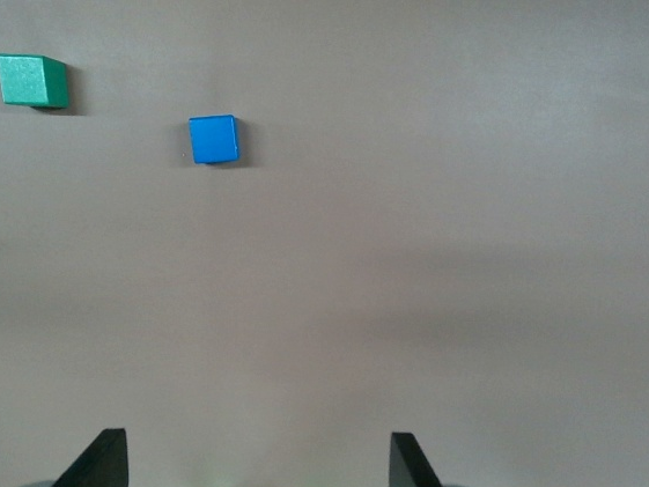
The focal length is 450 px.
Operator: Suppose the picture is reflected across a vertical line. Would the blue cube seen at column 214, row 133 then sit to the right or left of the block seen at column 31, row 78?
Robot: Left.
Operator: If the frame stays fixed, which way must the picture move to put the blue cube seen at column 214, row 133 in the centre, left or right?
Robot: Right.
